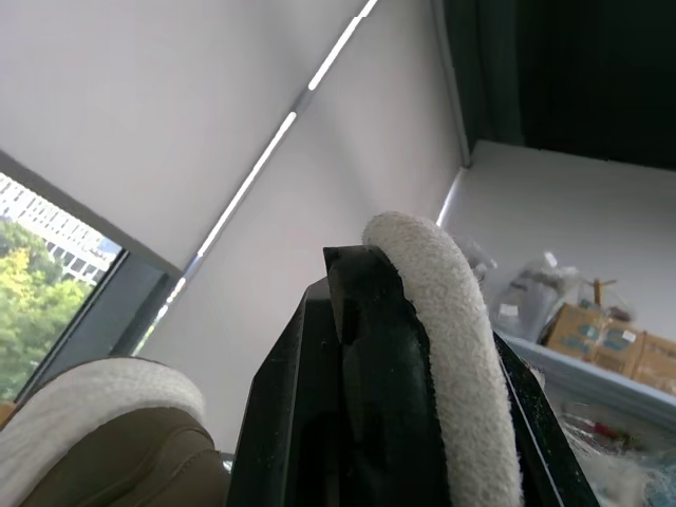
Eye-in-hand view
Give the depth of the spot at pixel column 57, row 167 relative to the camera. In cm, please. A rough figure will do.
77 centimeters.
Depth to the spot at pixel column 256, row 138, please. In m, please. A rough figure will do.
1.17 meters.
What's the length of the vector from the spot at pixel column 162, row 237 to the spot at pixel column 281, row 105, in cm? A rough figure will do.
52 centimeters.
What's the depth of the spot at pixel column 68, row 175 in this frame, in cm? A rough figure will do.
79 centimeters.
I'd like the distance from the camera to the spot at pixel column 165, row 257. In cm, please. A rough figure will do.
102 centimeters.
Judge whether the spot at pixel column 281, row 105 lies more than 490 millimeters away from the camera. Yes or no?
Yes.
